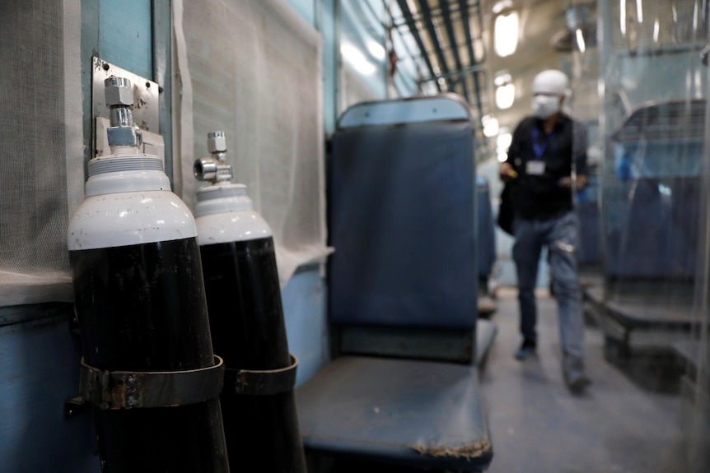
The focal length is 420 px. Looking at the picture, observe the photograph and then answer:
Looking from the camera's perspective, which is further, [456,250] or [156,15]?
[456,250]

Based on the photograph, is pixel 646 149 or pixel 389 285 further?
pixel 646 149

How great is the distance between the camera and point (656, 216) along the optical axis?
220 centimetres

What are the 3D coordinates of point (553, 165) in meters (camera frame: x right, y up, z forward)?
(0.94, 0.34, 2.01)

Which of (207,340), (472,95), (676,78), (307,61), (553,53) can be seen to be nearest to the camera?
(207,340)

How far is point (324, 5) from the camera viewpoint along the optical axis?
1.42 meters

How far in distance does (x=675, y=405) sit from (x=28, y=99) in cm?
211

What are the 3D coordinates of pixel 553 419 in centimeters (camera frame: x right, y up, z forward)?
(71, -65, 150)

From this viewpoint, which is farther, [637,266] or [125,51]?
[637,266]

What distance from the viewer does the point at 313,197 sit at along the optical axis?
4.29ft

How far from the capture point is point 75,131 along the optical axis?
55 cm

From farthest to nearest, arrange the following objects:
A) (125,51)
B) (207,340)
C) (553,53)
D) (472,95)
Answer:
(553,53)
(472,95)
(125,51)
(207,340)

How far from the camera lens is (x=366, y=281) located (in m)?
1.37

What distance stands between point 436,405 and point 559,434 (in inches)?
26.5

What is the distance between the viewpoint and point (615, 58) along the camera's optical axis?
6.34 ft

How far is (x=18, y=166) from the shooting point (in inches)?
20.5

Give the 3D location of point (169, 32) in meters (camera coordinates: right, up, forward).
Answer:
(-0.32, 0.35, 0.72)

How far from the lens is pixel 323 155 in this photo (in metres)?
1.38

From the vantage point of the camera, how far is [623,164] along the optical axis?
2361 millimetres

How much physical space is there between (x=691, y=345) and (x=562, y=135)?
1.06m

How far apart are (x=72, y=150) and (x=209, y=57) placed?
1.24ft

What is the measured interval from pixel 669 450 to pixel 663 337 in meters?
0.84

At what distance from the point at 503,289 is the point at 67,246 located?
5718mm
